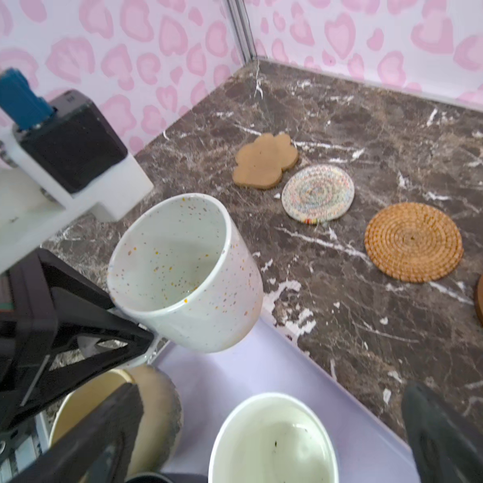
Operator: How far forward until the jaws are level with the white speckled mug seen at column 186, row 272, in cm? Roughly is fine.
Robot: 15 centimetres
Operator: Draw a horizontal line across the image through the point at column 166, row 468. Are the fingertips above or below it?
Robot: Above
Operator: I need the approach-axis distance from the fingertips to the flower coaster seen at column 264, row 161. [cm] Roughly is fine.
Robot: 42 centimetres
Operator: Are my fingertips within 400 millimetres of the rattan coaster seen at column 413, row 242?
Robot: Yes
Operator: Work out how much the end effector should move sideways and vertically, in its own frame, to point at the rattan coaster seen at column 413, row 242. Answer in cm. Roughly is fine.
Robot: Right by 18 centimetres and down by 6 centimetres
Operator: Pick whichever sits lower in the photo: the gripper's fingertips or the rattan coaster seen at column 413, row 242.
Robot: The gripper's fingertips
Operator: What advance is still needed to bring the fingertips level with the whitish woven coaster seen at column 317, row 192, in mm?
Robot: 330 millimetres
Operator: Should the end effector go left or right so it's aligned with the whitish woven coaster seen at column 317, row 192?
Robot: Right
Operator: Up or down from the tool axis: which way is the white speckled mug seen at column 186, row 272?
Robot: Down
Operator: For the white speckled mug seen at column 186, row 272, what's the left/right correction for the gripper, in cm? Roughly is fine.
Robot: Left by 7 centimetres
